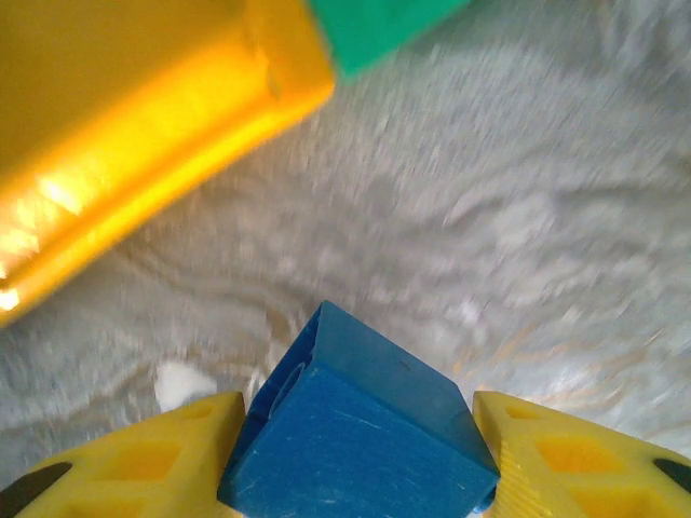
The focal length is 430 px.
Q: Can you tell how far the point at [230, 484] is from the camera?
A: 7.1 centimetres
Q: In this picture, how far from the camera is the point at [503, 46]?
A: 14.3 centimetres
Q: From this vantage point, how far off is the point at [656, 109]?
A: 14.5 centimetres
